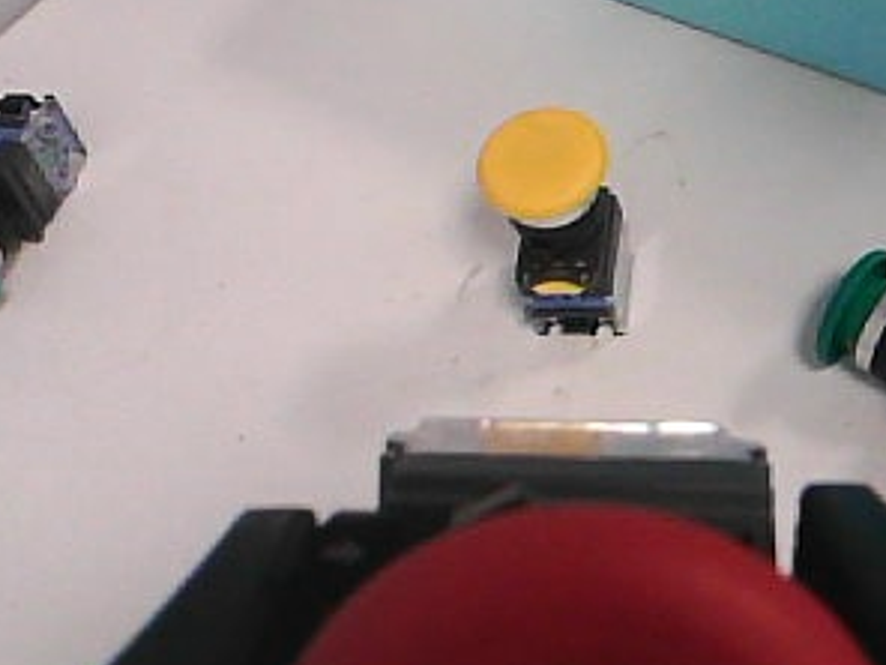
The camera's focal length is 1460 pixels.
Work out how far the yellow button near (x=543, y=163) is from the camera's viewpoint. [inches] Use a full sentence. The estimated depth of the yellow button near (x=543, y=163) from the camera is 16.1 in.
Could you tell me the width of the yellow button near (x=543, y=163) in inches? Use a full sentence. To grasp the yellow button near (x=543, y=163), the gripper must open about 1.4 in.
